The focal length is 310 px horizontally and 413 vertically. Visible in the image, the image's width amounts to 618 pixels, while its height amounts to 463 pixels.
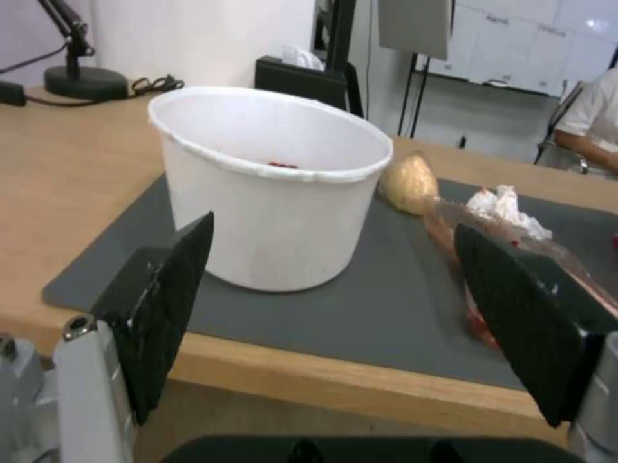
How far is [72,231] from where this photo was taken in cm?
28.8

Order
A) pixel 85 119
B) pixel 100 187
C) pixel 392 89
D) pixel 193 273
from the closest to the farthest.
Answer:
pixel 193 273
pixel 100 187
pixel 85 119
pixel 392 89

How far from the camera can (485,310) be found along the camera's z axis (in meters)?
0.105

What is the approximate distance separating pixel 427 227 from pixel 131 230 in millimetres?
337

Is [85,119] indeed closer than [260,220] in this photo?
No

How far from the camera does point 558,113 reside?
2003 mm

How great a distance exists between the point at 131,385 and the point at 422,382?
0.680 feet

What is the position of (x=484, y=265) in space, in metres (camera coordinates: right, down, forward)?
(0.059, 0.008, 0.104)

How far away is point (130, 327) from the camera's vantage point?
76 millimetres

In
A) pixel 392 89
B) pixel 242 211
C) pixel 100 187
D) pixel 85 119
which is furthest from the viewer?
pixel 392 89

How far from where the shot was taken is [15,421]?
6.8 cm

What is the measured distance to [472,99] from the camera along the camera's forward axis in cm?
282.8

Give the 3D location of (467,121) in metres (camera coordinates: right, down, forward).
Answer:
(1.474, -0.785, 2.902)

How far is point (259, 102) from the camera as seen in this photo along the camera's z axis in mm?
393

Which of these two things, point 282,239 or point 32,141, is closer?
point 282,239

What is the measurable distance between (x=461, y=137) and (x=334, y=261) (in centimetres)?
311.0

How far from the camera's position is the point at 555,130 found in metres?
1.886

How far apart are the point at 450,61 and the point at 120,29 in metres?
2.567

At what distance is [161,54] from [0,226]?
0.610 meters

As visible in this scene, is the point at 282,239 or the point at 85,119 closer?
the point at 282,239

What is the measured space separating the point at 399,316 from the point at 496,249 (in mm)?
185

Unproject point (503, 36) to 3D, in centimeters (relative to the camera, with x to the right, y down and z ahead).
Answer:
(159.9, -122.2, 256.3)

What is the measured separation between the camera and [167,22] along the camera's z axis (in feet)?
2.477
